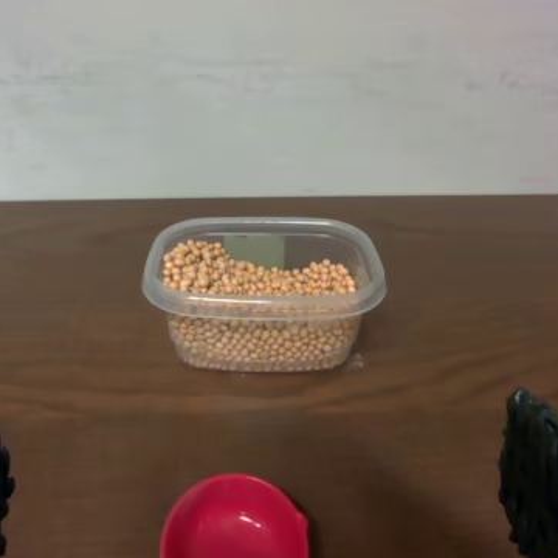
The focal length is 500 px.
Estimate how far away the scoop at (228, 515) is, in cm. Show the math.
Physical span ≈ 6.0 cm
Edge pixels: (169, 515), (303, 515)
Span in the image = 303 - 169 = 134 px
Depth = focal length · physical span / span in the image = 500 · 6.0 / 134 = 22.4 cm
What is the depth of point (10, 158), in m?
0.585
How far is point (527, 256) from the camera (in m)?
0.490
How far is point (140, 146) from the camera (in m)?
0.583
